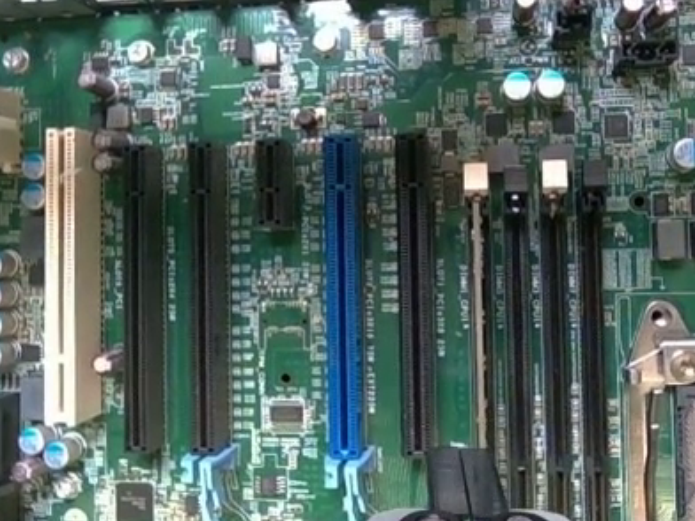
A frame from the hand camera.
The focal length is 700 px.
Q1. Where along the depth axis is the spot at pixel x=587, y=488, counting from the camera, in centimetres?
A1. 19.2 centimetres

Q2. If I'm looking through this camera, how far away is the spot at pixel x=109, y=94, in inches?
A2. 8.6 inches

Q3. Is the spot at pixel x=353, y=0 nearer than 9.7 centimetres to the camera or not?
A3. no

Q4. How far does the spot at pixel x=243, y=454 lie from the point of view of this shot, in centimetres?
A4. 21.4 centimetres

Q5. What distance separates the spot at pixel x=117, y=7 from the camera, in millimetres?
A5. 216 millimetres

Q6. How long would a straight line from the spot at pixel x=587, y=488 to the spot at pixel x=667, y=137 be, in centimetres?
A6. 10.0 centimetres

